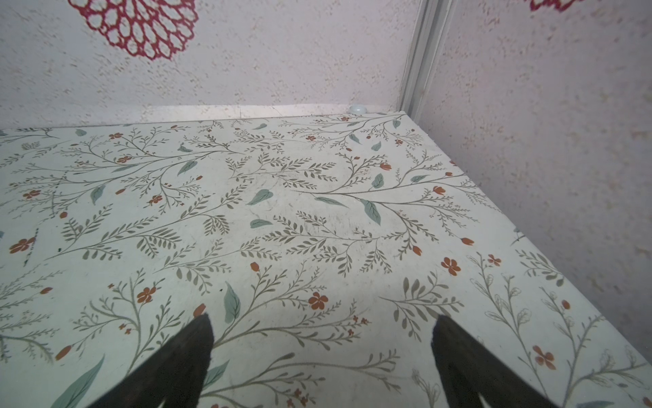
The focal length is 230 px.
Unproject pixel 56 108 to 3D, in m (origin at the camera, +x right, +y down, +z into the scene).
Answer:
(-0.458, -0.146, 0.389)

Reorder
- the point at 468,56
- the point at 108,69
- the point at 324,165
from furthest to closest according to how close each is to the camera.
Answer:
the point at 108,69, the point at 468,56, the point at 324,165

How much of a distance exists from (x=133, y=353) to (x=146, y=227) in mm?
117

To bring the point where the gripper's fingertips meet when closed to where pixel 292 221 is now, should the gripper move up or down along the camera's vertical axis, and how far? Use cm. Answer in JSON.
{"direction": "up", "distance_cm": 2.9}

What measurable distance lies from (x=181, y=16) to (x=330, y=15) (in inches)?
9.29

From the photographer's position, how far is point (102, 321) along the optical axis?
171 millimetres

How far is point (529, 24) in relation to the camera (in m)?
0.26

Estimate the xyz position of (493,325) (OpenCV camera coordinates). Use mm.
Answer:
(134, 92, 179)

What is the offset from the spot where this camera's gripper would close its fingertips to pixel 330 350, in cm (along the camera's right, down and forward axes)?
(0.4, 5.0, 6.8)

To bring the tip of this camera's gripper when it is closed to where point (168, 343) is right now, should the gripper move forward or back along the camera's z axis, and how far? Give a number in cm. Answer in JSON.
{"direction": "back", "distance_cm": 1.9}

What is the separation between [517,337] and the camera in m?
0.17

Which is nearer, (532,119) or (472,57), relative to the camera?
(532,119)

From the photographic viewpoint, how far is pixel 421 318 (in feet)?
0.59

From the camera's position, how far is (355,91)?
47.2 centimetres

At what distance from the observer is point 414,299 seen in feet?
0.63

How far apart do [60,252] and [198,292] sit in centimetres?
14.3

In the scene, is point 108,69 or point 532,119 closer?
point 532,119

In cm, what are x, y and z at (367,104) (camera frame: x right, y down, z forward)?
(9.5, -19.3, 49.5)

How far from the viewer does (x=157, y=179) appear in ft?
0.94

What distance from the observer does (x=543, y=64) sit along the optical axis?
0.25 meters

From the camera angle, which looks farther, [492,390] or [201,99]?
[201,99]

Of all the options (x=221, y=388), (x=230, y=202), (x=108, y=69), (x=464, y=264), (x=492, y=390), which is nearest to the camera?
(x=492, y=390)

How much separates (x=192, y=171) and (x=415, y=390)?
1.039 feet

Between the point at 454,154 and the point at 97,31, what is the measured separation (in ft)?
1.94

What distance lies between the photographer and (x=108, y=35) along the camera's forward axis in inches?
13.73

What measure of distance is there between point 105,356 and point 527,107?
1.493 feet

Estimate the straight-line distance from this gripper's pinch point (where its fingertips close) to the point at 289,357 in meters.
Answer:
0.09
